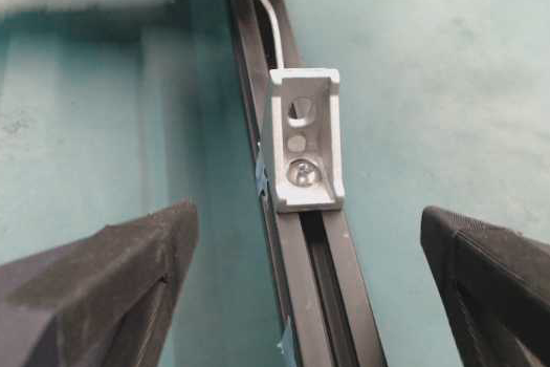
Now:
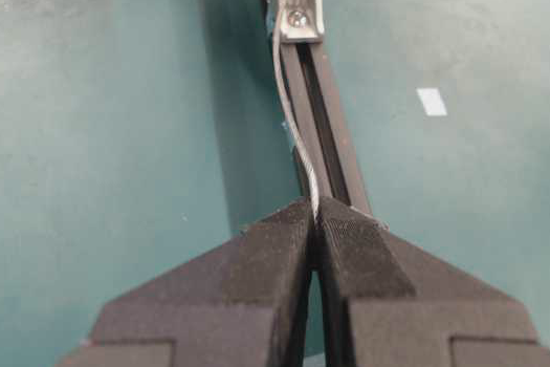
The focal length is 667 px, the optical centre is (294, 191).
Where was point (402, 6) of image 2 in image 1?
[448, 139]
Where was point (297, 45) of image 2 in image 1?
[301, 216]
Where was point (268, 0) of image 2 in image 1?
[259, 143]
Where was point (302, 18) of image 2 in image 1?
[310, 172]
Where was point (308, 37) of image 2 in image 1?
[319, 202]
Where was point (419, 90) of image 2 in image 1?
hidden
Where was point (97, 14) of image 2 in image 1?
[17, 154]
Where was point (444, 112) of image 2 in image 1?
hidden
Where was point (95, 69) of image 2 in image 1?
out of view
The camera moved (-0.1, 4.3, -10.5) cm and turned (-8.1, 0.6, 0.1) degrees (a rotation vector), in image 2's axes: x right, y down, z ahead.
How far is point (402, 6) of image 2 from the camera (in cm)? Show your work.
In image 1: (448, 139)
Lens distortion: small
Corrected for the turn = (448, 139) rotated by (8.1, -0.6, -0.1) degrees = (444, 42)
Parallax in x = 444 − 402 = 42 px
Pixels from centre = 444 − 294 = 150 px
Depth = (focal length × move right − pixels from centre × move ahead) / parallax = (667 × (-0.1) − 150 × (-10.5)) / 42 = (-66.7 − (-1575)) / 42 = 1508.3 / 42 = 35.9 cm
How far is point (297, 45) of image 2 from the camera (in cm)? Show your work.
In image 1: (301, 216)
Lens distortion: small
Corrected for the turn = (301, 216) rotated by (8.1, -0.6, -0.1) degrees = (294, 121)
Parallax in y = 121 − 45 = 76 px
Pixels from centre = 121 − 191 = -70 px
Depth = (focal length × move down − pixels from centre × move ahead) / parallax = (667 × 4.3 − (-70) × (-10.5)) / 76 = (2868.1 − 735) / 76 = 2133.1 / 76 = 28.1 cm
